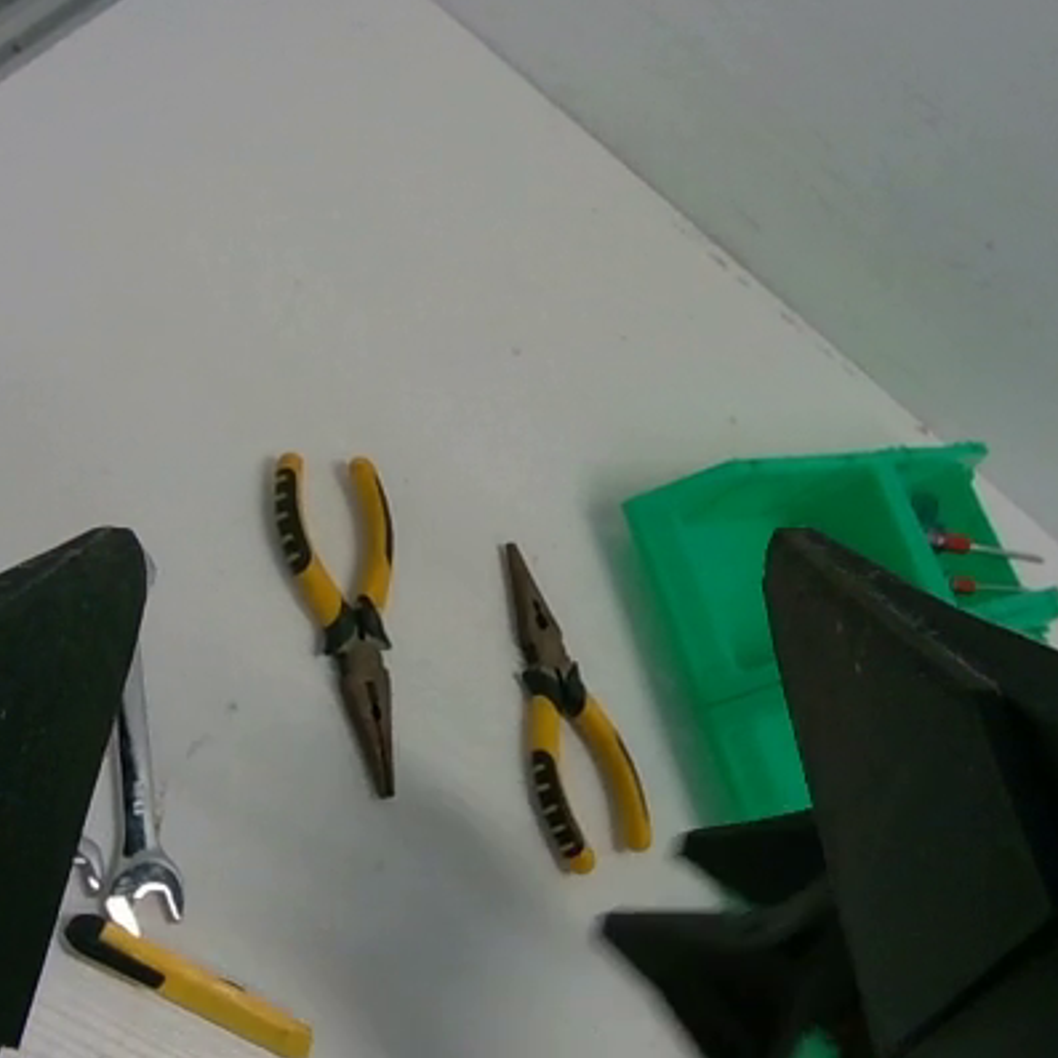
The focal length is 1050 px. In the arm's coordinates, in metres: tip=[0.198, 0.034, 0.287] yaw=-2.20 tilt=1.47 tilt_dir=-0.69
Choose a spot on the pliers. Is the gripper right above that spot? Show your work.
Pliers: pixel (358, 640)
Where the gripper would land: (31, 874)
Offset right in the picture ≈ 0.116 m
Offset up in the picture ≈ 0.109 m
Picture right, in the arm's axes = (cos(yaw), sin(yaw)) = (cos(-2.20), sin(-2.20)) = (-0.589, -0.808)
Picture up, in the arm's axes = (-sin(yaw), cos(yaw)) = (0.808, -0.589)
Move = offset right · picture right + offset up · picture up = 0.116 · (-0.589, -0.808) + 0.109 · (0.808, -0.589) = (0.020, -0.158) m
New position = tip + move = (0.198, 0.034) + (0.020, -0.158) = (0.218, -0.124) m
Distance to move = √(0.020² + (-0.158)²) = 0.159 m
Lined up (within 0.02 m)? 0.159 ≥ 0.02, so no
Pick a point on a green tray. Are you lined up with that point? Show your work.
Green tray: pixel (688, 566)
Where the gripper would land: (31, 874)
Offset right in the picture ≈ 0.294 m
Offset up in the picture ≈ 0.178 m
Picture right, in the arm's axes = (cos(yaw), sin(yaw)) = (cos(-2.20), sin(-2.20)) = (-0.589, -0.808)
Picture up, in the arm's axes = (-sin(yaw), cos(yaw)) = (0.808, -0.589)
Move = offset right · picture right + offset up · picture up = 0.294 · (-0.589, -0.808) + 0.178 · (0.808, -0.589) = (-0.029, -0.342) m
New position = tip + move = (0.198, 0.034) + (-0.029, -0.342) = (0.169, -0.308) m
Distance to move = √((-0.029)² + (-0.342)²) = 0.343 m
Lined up (within 0.02 m)? 0.343 ≥ 0.02, so no
